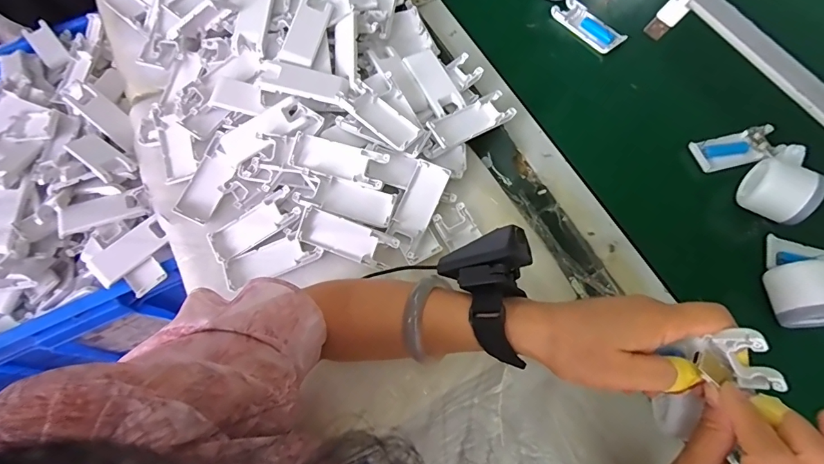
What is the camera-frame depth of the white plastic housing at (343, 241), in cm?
44.7
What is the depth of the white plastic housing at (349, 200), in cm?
45.7
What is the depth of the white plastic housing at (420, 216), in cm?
45.6
